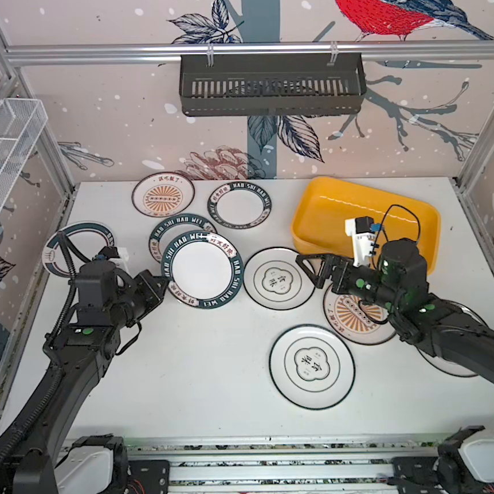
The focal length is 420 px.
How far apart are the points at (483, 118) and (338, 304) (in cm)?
63.6
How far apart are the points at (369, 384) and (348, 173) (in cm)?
62.2
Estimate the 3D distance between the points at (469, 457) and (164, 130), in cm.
96.1
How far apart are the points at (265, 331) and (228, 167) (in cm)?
51.1
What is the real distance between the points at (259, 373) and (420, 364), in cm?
34.5
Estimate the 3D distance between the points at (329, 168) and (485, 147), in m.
0.423
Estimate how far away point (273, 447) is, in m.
0.806
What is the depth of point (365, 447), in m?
0.804
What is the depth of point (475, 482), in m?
0.625
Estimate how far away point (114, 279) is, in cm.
67.0
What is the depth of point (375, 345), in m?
0.894
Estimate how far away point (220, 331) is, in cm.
93.5
